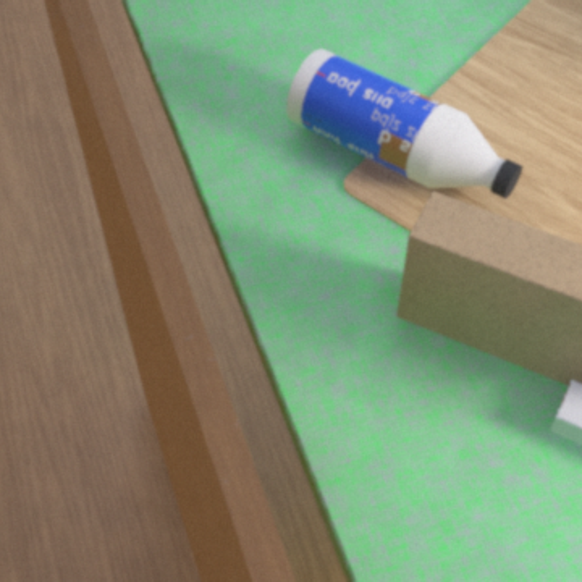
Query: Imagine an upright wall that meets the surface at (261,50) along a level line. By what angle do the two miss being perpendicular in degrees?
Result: 0
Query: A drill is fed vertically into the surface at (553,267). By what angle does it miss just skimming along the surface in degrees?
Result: 90
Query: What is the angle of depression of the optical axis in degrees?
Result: 55
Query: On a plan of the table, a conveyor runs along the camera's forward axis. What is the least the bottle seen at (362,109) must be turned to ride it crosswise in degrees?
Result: 34
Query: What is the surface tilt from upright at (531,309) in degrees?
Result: 0
